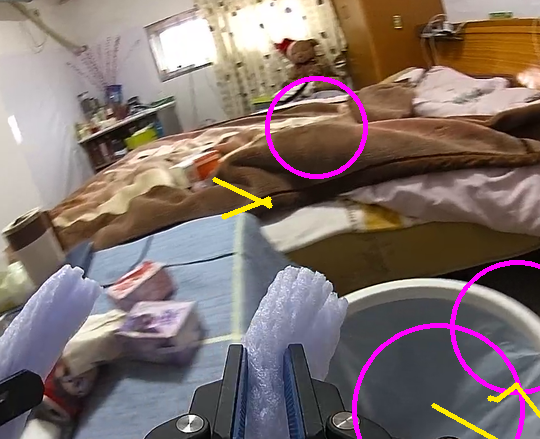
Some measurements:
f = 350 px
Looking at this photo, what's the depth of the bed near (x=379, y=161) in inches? 26.5
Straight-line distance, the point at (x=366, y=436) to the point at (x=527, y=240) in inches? 30.9
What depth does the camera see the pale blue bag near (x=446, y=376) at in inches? 11.1
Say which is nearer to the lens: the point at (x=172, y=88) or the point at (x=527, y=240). point at (x=527, y=240)
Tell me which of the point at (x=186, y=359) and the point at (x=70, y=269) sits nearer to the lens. point at (x=70, y=269)
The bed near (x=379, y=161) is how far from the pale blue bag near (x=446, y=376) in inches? 18.8
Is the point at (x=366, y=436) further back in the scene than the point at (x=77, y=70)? no
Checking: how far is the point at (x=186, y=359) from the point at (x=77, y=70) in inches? 119.3
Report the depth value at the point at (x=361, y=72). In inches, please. 86.9
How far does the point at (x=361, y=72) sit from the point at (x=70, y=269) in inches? 95.6
